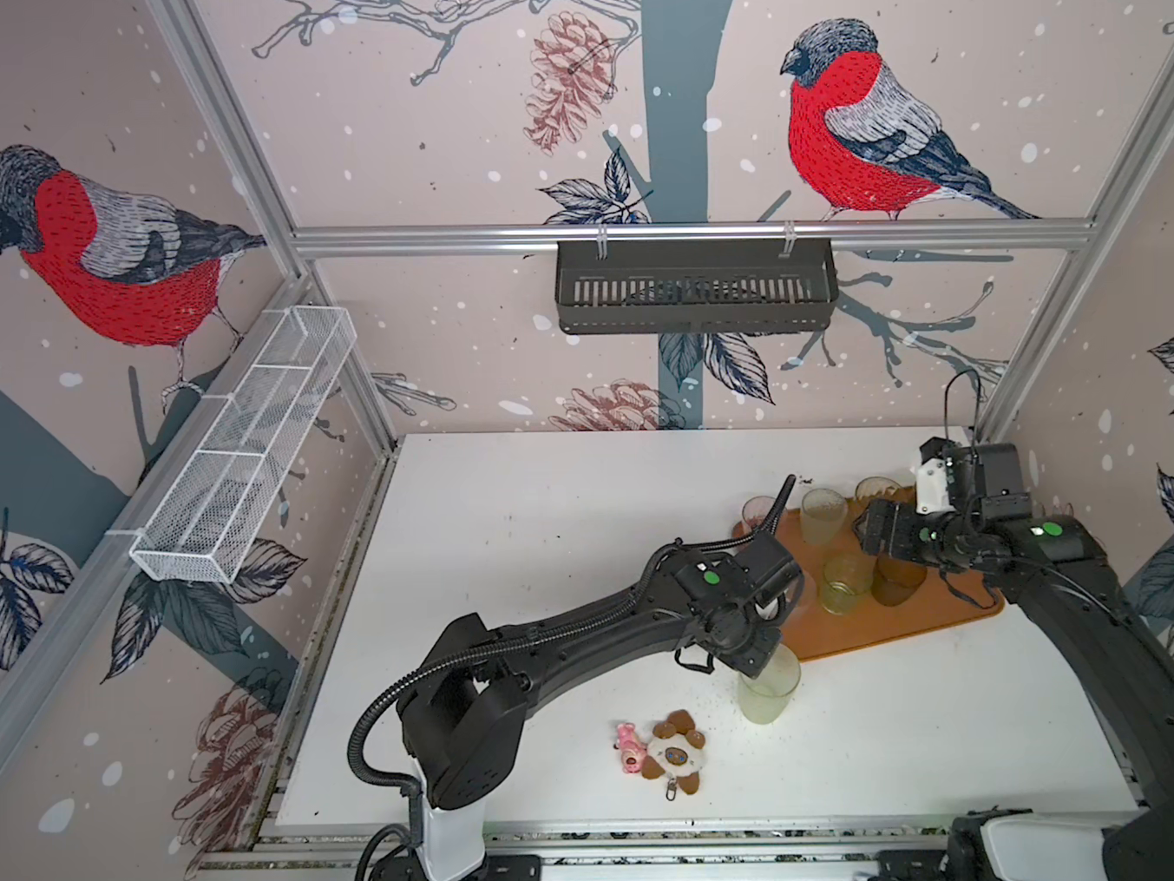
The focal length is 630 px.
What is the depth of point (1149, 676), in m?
0.454
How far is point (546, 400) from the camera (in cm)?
121.8
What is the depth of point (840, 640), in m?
0.941
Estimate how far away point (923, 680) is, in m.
0.924
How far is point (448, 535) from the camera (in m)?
1.084
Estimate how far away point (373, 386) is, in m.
1.171
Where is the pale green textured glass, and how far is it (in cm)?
(823, 510), 105.8 cm
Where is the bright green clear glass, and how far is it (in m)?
(846, 581), 0.993 m
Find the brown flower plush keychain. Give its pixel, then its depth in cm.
(675, 746), 82.6 cm
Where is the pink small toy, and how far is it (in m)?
(632, 750), 0.814 m
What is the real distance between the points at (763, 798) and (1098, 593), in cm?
48.9
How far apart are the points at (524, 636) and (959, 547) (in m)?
0.438
